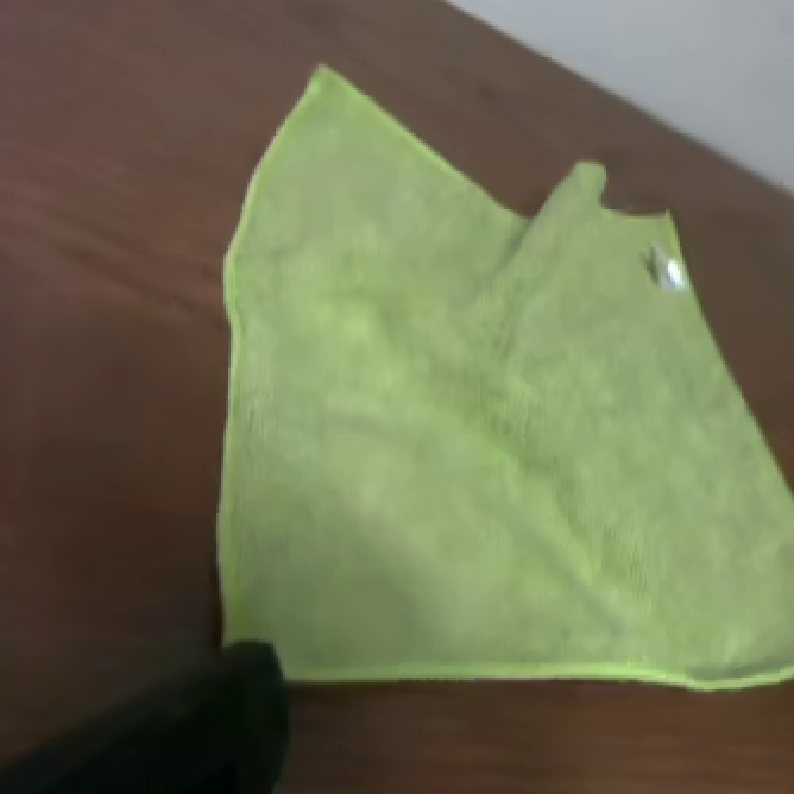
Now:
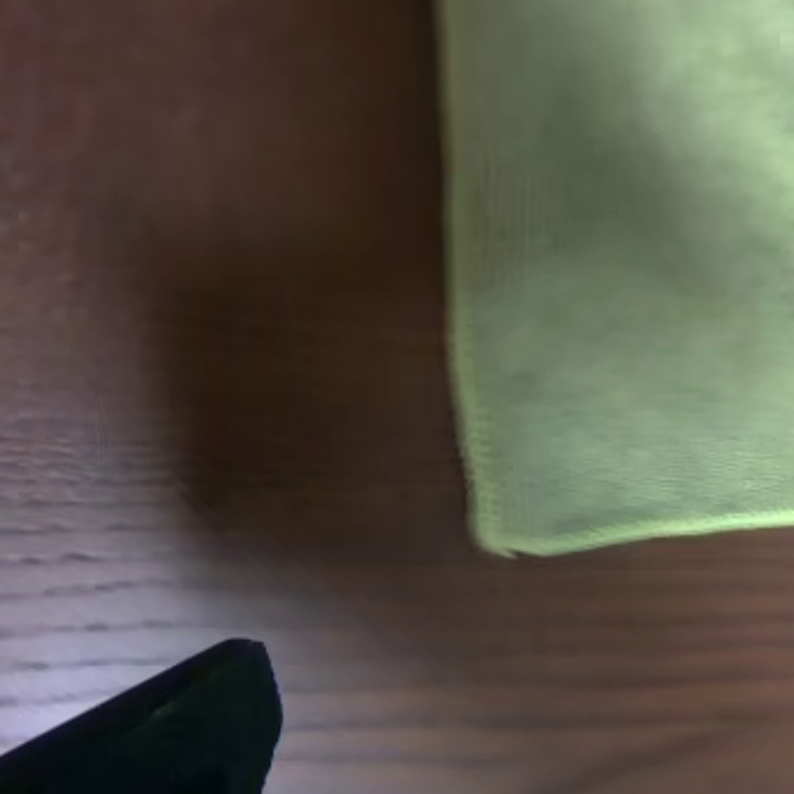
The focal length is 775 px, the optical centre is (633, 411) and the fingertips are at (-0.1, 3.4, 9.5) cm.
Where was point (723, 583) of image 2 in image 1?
[455, 733]
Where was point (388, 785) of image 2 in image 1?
out of view
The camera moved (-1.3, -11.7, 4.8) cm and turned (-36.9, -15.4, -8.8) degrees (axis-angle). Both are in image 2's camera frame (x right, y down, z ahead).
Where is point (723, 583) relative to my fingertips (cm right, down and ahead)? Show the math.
Same point in image 1: (455, 733)
Lens distortion: small
Without the rotation = (455, 733) rotated by (36.9, 15.4, 8.8) degrees = (670, 197)
Disparity in y = 197 − 583 = -386 px
Pixels from centre = 197 − 411 = -214 px
Depth = (focal length × move down − pixels from centre × move ahead) ÷ disparity = (775 × (-11.7) − (-214) × 4.8) ÷ (-386) = (-9067.5 − (-1027.2)) ÷ (-386) = -8040.3 ÷ (-386) = 20.8 cm
Right of the camera = (x − centre x) × depth ÷ focal length = (723 − 633) × 20.8 ÷ 775 = 2.4 cm
Down from the camera = (y − centre y) × depth ÷ focal length = (583 − 411) × 20.8 ÷ 775 = 4.6 cm
From the fingertips = (right, down, depth) − fingertips = (2.4, 4.6, 20.8) − (-0.1, 3.4, 9.5) = (2.5, 1.2, 11.3) cm
Between the fingers? no
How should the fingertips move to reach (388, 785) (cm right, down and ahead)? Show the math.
Same point in image 1: out of view, so can't triangulate
Depth by eye ≈ 17.5 cm
Right of the camera = (x − centre x) × depth ÷ focal length = (388 − 633) × 17.5 ÷ 775 = -5.5 cm
Down from the camera = (y − centre y) × depth ÷ focal length = (785 − 411) × 17.5 ÷ 775 = 8.4 cm
From the fingertips = (right, down, depth) − fingertips = (-5.5, 8.4, 17.5) − (-0.1, 3.4, 9.5) = (-5.4, 5.0, 8.0) cm
Between the fingers? no
